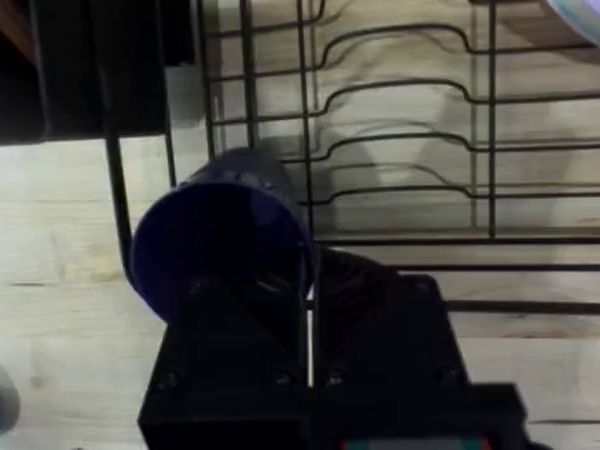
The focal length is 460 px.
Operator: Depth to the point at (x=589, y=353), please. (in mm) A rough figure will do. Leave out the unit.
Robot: 289
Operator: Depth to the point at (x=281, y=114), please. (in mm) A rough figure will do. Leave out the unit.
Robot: 299
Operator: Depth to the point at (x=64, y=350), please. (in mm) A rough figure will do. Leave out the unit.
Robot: 370
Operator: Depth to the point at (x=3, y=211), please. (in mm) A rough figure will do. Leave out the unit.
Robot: 359
